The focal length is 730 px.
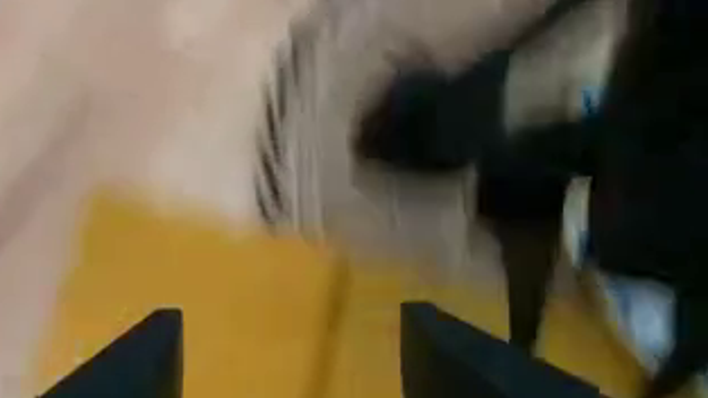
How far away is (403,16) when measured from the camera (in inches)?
15.40

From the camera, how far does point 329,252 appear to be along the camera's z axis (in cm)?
32.7

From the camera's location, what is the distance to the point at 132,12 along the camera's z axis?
366 mm

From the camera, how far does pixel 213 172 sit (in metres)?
0.338

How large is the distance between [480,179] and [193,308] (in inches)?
5.42

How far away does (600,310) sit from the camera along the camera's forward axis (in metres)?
0.336

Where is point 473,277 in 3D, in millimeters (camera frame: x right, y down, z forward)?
(51, 35, 338)

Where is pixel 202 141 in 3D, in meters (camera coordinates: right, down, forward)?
(-0.073, -0.027, 0.344)

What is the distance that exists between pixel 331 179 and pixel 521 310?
113mm

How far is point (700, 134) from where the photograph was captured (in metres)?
0.193

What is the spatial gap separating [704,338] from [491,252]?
10.8 centimetres

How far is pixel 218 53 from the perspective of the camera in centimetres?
36.6

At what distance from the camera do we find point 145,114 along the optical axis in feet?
1.128

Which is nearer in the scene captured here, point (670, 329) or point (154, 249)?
point (670, 329)

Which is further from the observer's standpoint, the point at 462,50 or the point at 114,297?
the point at 462,50

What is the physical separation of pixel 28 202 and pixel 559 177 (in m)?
0.223

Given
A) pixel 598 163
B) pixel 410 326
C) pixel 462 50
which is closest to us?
pixel 410 326

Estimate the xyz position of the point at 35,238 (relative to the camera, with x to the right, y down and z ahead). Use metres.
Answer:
(-0.142, 0.018, 0.308)

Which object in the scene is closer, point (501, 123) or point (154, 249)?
point (501, 123)

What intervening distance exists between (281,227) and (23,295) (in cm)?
11.7

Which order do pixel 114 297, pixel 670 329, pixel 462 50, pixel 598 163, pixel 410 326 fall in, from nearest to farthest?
1. pixel 410 326
2. pixel 598 163
3. pixel 670 329
4. pixel 114 297
5. pixel 462 50

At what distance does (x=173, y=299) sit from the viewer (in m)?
0.307

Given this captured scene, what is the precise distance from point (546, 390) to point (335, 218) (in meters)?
0.257
